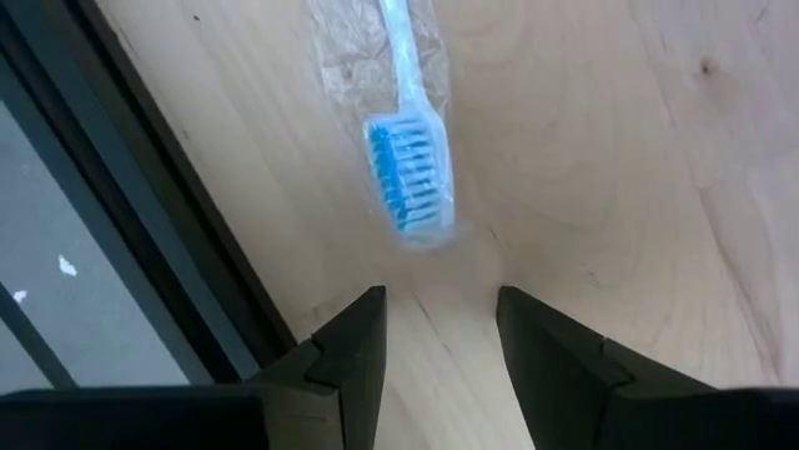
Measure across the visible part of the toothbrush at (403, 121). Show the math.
Real size ≈ 1.8 cm
Edge pixels: (364, 131), (437, 114)
Apparent size = √((437 - 364)² + (131 - 114)²) = 75 px
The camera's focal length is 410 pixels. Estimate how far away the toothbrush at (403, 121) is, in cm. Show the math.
Depth = focal length × real size / apparent size = 410 × 1.8 / 75 = 9.8 cm
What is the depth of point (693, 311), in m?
0.105
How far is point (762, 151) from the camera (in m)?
0.095
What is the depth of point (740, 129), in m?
0.094
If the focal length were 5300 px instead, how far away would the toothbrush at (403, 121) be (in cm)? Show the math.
Depth = focal length × real size / apparent size = 5300 × 1.8 / 75 = 127.2 cm
